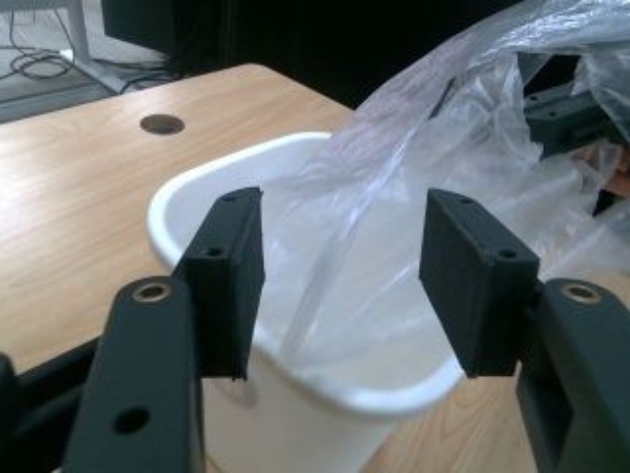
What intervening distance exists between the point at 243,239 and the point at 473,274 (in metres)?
0.046

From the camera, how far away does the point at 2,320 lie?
0.278 m

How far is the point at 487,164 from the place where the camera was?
169mm

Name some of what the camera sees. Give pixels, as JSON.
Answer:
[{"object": "bag", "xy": [495, 109]}]

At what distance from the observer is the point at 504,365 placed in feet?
0.277

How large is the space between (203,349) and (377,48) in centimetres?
145.0

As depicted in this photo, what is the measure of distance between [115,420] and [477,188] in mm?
152

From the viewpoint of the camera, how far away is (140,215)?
375 mm

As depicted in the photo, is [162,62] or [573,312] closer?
[573,312]

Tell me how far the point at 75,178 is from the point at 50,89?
1599mm

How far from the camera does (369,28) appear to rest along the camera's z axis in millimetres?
1358

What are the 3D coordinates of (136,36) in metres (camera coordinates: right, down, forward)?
(-0.760, -0.854, 1.821)

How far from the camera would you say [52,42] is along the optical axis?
191.6 centimetres

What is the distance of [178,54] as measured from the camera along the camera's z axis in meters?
1.782

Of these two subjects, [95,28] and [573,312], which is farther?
[95,28]

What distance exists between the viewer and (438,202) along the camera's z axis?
102mm

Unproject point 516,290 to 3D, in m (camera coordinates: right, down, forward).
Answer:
(0.037, 0.010, 0.078)

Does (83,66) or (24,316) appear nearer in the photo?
(24,316)
